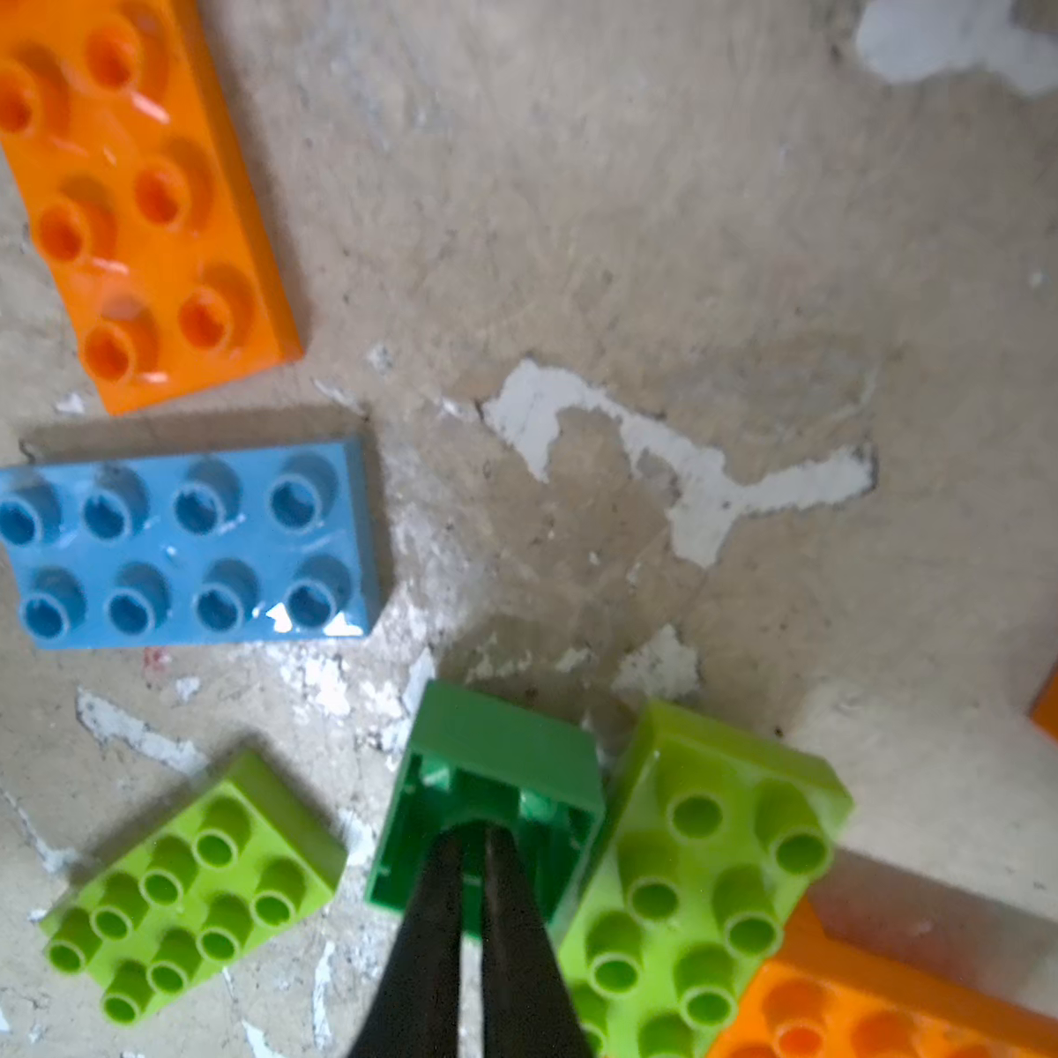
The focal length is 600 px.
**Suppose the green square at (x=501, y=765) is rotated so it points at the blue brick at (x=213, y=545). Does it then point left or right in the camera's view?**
Left

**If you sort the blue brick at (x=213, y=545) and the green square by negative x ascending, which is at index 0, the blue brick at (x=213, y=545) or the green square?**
The green square

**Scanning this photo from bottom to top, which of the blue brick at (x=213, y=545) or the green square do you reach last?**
The blue brick

